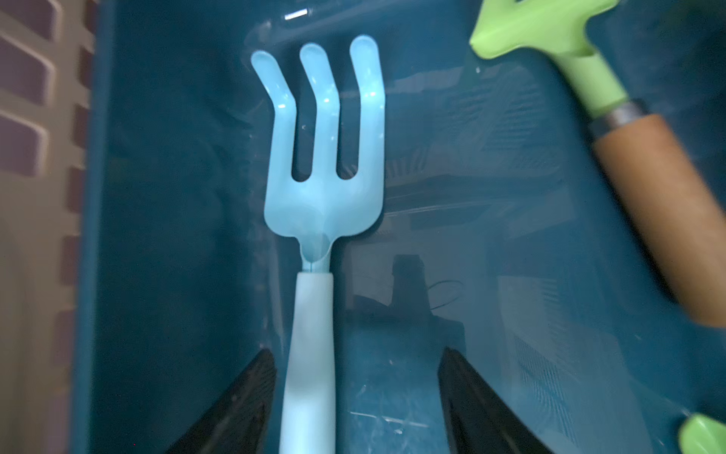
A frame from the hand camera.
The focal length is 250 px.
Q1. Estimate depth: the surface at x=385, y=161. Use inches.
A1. 5.3 in

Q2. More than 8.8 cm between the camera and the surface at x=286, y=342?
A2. yes

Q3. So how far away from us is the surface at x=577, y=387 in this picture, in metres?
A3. 0.108 m

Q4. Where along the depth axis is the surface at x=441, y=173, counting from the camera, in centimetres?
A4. 12.9 cm

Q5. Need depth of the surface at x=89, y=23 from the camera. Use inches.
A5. 3.5 in

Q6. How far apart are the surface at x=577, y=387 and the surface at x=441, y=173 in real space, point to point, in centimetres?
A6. 10.5 cm

